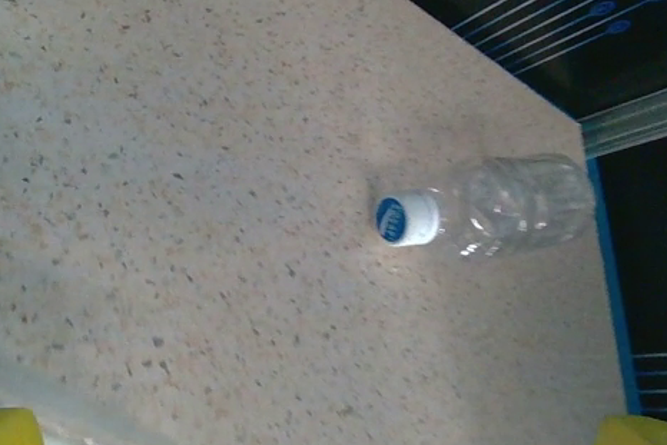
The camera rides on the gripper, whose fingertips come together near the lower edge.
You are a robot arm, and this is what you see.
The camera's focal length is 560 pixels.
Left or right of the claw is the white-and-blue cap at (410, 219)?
Easy: right.
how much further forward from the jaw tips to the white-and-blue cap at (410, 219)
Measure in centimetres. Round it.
Looks like 20 cm.
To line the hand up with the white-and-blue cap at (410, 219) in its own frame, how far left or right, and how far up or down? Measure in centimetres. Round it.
You'd move 5 cm to the right and 5 cm down.
